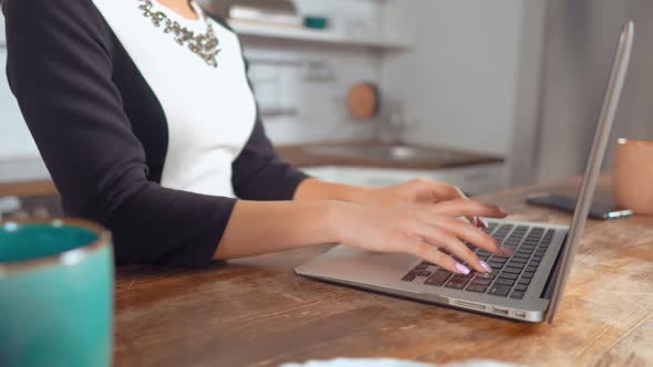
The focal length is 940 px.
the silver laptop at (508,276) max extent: 33.9 centimeters.
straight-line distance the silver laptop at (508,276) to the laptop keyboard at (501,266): 2.6 centimeters.
